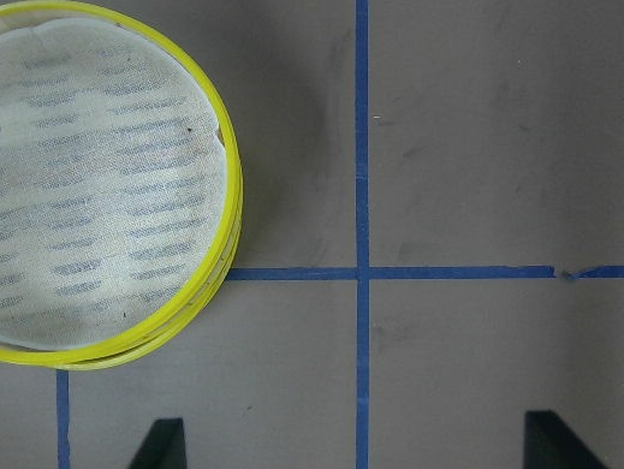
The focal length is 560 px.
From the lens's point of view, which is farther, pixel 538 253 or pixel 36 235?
pixel 538 253

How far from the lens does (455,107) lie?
43.8 cm

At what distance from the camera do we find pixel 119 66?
1.190 feet

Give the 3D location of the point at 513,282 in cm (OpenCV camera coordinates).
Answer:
(16.2, 3.8, 44.7)

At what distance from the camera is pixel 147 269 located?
355 millimetres

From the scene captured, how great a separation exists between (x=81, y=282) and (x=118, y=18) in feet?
0.536

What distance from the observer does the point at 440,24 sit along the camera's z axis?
43.4 centimetres

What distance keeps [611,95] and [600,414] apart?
25.7 cm

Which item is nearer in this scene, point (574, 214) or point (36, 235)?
point (36, 235)

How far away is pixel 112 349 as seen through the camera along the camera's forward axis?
320 mm

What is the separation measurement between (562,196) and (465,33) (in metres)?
0.151

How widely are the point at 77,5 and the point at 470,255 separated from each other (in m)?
0.330

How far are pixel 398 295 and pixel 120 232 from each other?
21.9 cm

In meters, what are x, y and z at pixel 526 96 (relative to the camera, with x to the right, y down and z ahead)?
(0.170, -0.109, 0.437)

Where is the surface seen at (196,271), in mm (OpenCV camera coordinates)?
(-66, 21, 321)

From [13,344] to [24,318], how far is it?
0.062ft

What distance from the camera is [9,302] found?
345 mm

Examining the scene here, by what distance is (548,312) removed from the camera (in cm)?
44.8

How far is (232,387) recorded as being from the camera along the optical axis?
453mm

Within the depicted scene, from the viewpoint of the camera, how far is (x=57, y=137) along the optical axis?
0.360m

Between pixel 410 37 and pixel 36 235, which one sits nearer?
pixel 36 235
